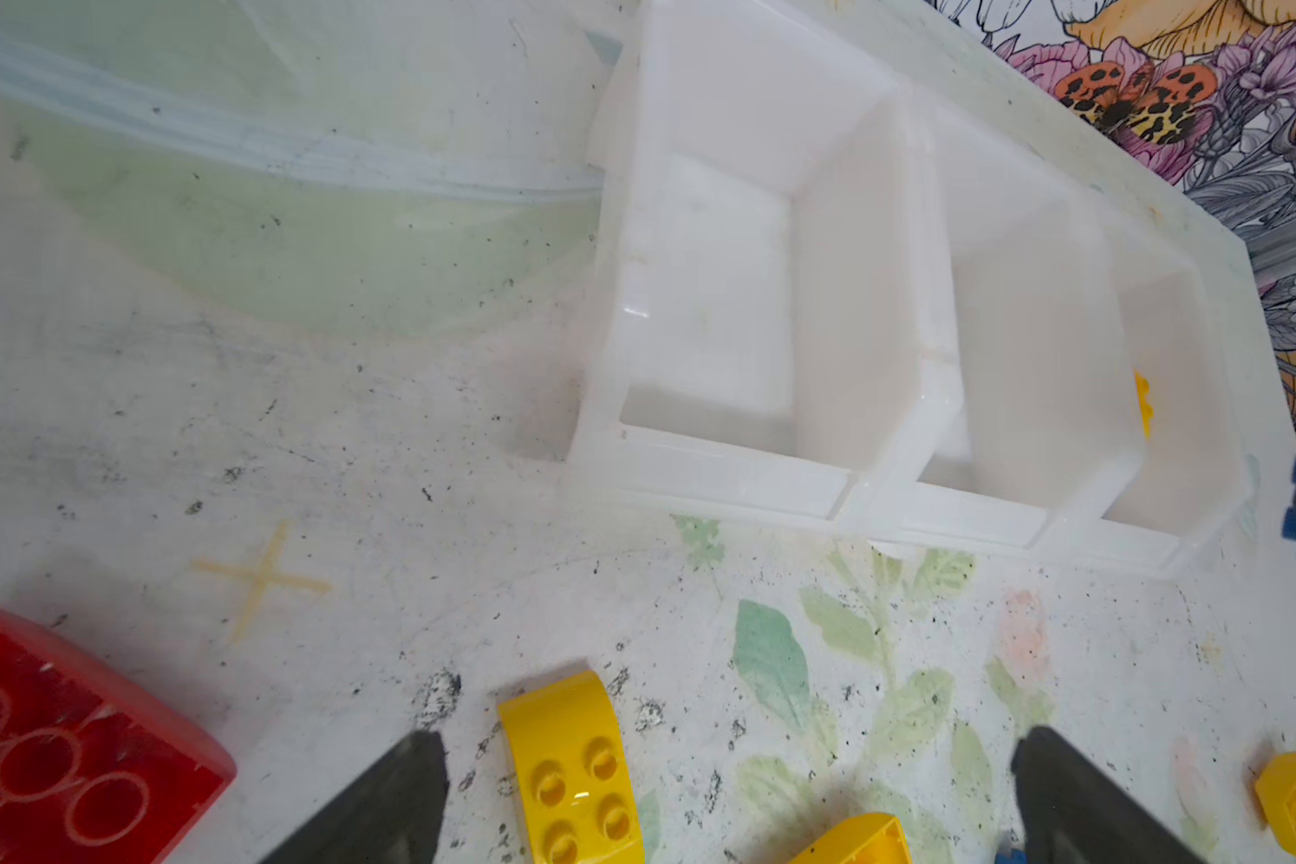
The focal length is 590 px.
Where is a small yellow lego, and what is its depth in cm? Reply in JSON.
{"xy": [560, 722], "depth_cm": 18.0}
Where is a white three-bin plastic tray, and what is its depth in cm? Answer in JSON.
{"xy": [884, 317], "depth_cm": 23.2}
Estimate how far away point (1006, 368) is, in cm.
32.1
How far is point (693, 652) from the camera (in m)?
0.224
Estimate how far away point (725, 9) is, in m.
0.218
